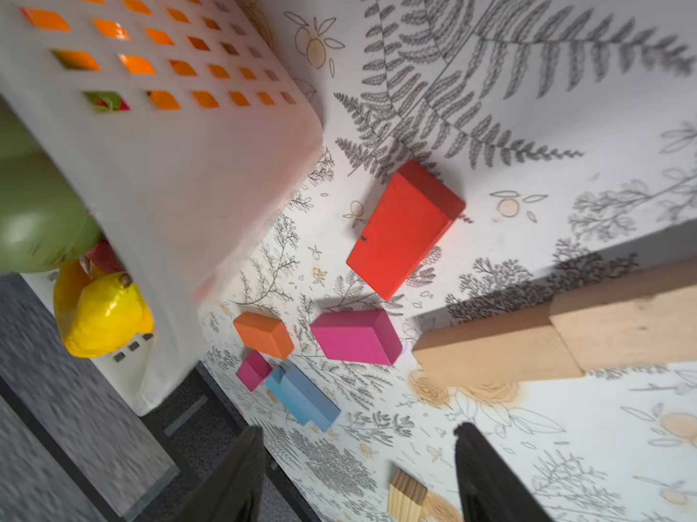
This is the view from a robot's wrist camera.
The planar move that aligns the end effector with the red block at <417, 209> is 2.4 cm to the right and 4.4 cm up.
The sideways correction needed to align the end effector with the pink block at <356, 336> is 0.1 cm to the left.
In the pointing direction, the distance still to close between the jaws and the red block at <417, 209> is 6.5 cm.
The pink block at <356, 336> lies ahead of the gripper tips, along the gripper axis, by 9.8 cm.
